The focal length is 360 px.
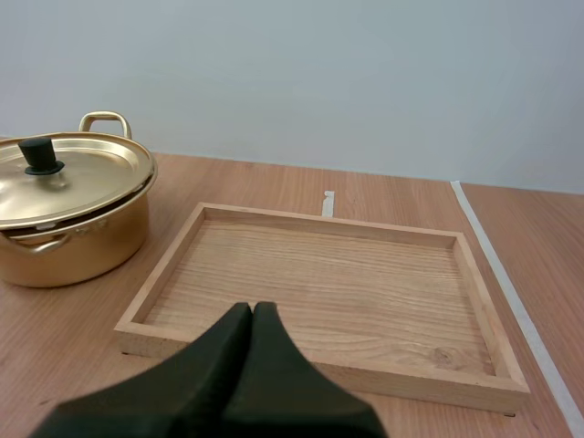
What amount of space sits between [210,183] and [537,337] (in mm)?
362

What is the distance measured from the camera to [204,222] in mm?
355

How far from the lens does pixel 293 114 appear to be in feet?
1.45

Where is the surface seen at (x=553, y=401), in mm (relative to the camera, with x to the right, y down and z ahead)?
(168, 116, 228)

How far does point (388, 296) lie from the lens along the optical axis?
0.29m

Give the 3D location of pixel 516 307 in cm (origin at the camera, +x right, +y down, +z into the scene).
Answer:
(18.5, 7.1, 29.2)

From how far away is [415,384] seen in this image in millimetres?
218

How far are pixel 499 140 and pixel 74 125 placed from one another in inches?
22.25

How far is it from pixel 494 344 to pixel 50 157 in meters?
0.36

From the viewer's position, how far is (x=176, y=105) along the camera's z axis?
1.497 ft

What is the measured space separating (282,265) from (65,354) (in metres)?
0.17

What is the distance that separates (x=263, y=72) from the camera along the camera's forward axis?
41.8 cm

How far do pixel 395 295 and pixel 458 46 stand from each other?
0.28 metres

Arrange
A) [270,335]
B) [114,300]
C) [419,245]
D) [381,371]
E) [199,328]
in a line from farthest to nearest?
[419,245], [114,300], [199,328], [381,371], [270,335]

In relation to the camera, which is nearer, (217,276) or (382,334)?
(382,334)

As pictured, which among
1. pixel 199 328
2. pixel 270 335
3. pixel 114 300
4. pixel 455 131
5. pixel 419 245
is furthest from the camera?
pixel 455 131

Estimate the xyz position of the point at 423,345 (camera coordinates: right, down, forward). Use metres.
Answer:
(0.092, 0.087, 0.250)

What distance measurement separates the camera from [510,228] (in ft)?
1.26

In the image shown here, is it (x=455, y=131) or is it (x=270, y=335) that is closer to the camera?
(x=270, y=335)

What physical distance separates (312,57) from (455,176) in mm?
238

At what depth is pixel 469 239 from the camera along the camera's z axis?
14.39 inches

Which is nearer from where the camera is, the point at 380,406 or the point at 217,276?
the point at 380,406

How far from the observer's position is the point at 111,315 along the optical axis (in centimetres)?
26.8
